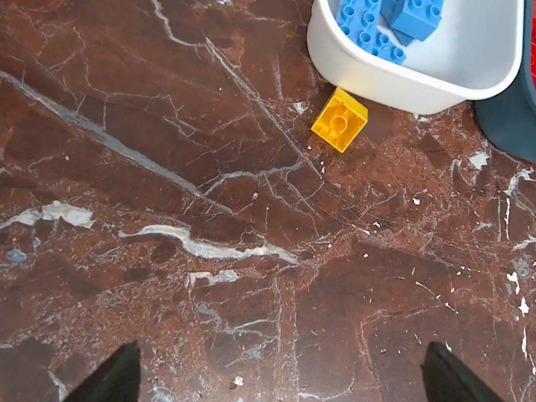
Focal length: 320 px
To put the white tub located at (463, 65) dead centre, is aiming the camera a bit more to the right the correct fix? Yes
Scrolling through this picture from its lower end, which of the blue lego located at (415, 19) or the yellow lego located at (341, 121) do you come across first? The yellow lego
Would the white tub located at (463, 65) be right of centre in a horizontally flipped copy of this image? No
